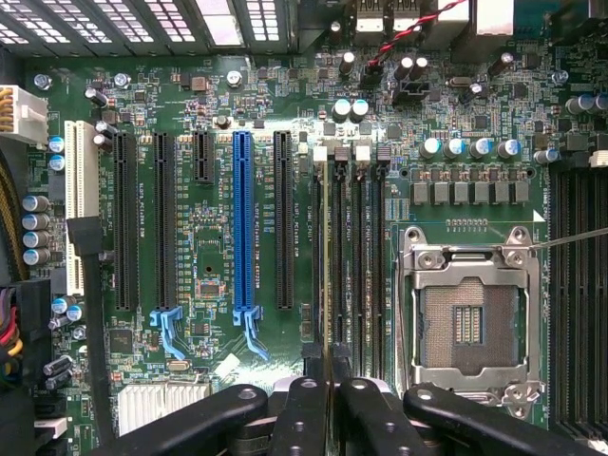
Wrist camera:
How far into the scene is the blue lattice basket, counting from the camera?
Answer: not in this picture
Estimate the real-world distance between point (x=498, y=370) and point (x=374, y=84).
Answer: 16.2 cm
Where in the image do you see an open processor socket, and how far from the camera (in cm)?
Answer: (x=471, y=318), 19.3 cm
